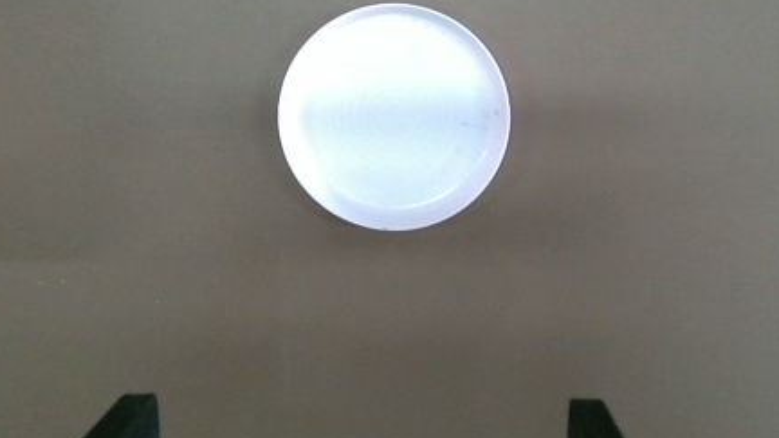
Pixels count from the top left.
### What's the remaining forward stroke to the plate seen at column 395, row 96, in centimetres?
roughly 41.5 cm

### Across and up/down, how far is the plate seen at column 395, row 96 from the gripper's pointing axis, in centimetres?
left by 0.3 cm, up by 6.6 cm

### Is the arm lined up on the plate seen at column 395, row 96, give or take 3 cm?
no

